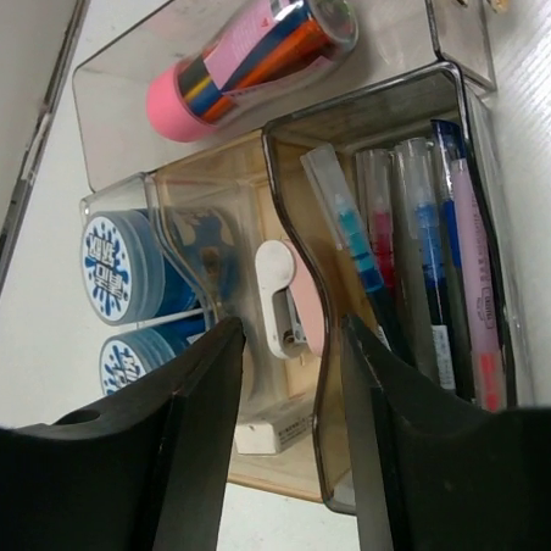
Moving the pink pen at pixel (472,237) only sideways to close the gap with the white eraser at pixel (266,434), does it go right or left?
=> left
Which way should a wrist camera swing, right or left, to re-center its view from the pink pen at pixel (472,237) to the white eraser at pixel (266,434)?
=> left
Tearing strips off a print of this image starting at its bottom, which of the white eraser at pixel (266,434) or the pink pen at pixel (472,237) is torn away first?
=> the white eraser
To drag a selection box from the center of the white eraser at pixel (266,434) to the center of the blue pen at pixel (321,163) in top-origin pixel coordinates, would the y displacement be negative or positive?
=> negative
